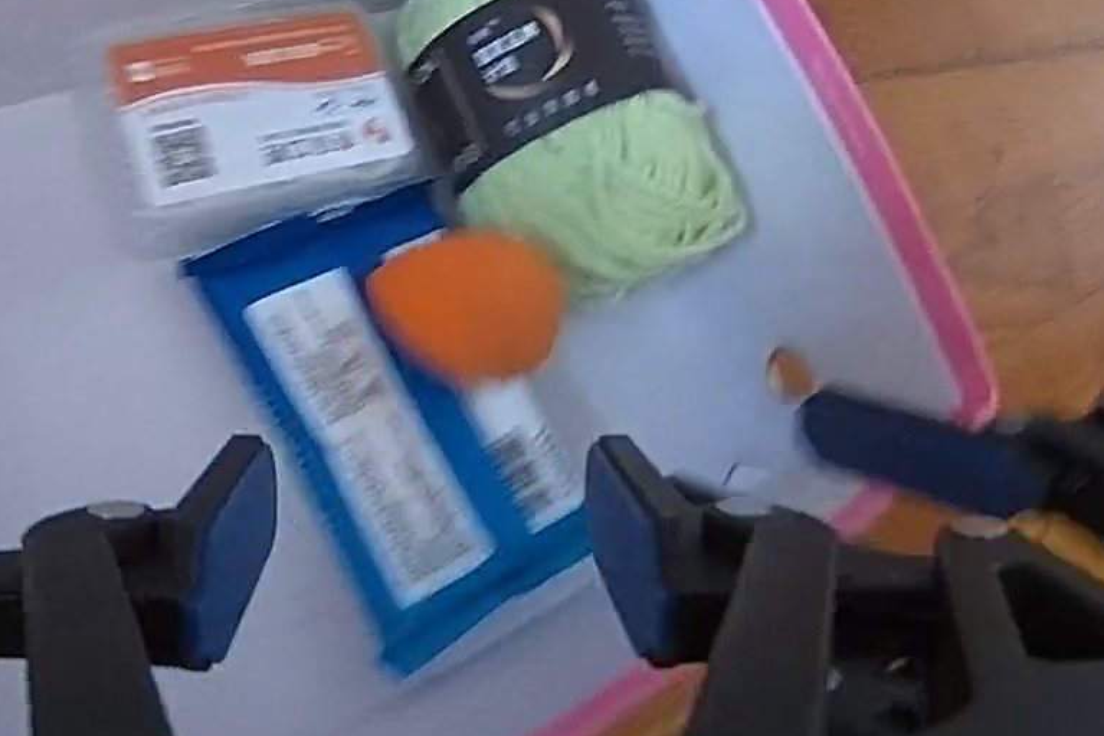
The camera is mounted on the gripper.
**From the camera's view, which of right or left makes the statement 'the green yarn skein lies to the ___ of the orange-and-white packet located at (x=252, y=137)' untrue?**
left

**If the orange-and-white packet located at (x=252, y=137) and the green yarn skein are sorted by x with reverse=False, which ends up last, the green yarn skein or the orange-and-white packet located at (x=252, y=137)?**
the green yarn skein

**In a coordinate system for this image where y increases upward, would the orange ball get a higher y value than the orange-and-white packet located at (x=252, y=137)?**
no

